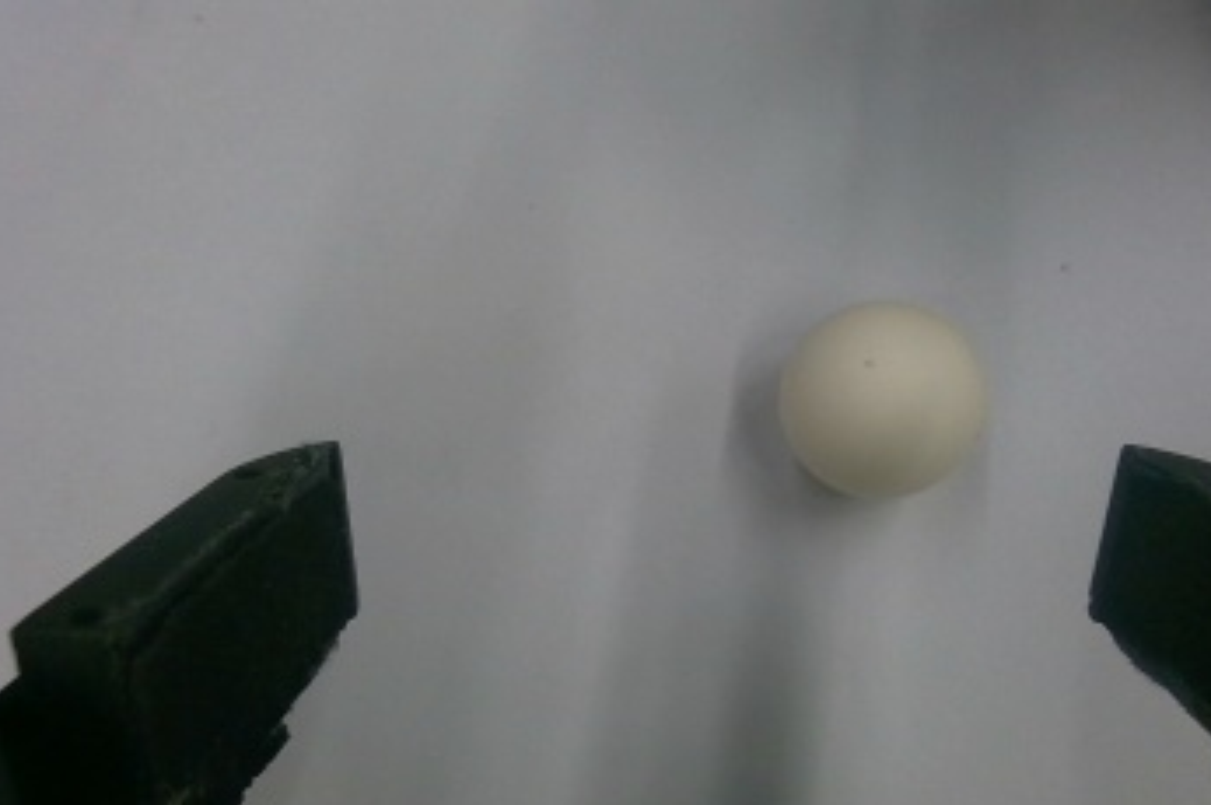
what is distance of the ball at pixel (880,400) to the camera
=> 13.6 cm
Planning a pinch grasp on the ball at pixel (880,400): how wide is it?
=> 3.8 cm
